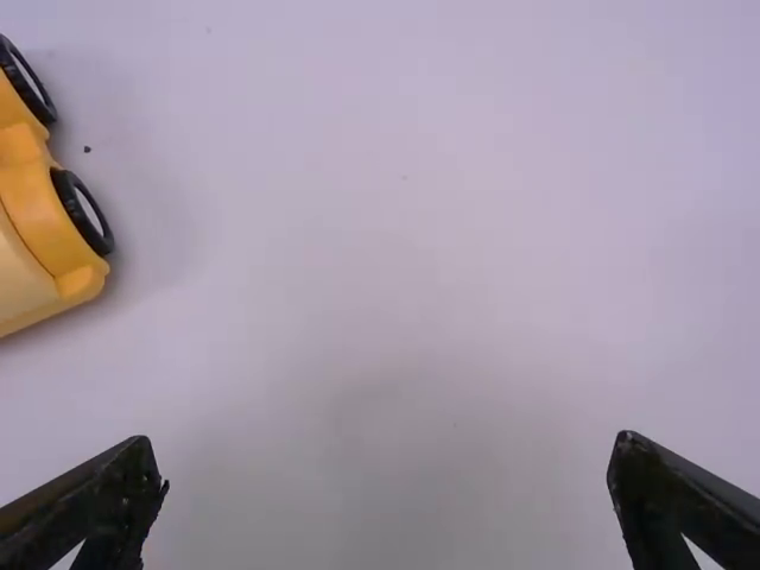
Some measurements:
- From the camera's view, which way should the gripper move to get away from the black wheel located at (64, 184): right or left?
- right
- Is nudging the yellow car to the right in the camera frame the way to close the gap between it and the gripper?
- yes
